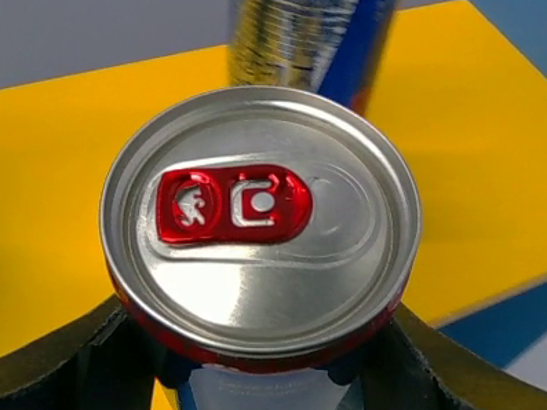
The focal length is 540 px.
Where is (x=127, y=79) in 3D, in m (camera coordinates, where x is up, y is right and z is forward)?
(0.069, -0.080, 0.299)

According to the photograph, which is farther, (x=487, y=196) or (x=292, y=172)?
(x=487, y=196)

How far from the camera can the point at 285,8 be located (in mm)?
156

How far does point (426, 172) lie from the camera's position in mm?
277

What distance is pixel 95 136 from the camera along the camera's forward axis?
0.273m

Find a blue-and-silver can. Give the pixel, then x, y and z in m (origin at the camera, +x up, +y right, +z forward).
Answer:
[261, 222], at (-0.003, -0.002, 0.103)

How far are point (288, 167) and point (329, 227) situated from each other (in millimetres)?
16

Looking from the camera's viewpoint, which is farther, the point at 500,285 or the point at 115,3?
the point at 115,3

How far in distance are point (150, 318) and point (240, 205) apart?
0.088ft

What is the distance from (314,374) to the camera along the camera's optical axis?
10.5 cm

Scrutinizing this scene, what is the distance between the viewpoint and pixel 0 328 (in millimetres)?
211

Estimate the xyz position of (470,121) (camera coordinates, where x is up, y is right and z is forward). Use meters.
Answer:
(0.047, 0.111, 0.303)

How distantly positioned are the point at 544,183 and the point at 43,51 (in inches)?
13.10

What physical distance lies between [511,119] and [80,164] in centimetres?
23.7

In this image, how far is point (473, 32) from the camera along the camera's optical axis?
14.01 inches

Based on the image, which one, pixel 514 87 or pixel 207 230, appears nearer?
pixel 207 230

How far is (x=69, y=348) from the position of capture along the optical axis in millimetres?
92

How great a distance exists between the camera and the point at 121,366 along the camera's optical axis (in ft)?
0.345
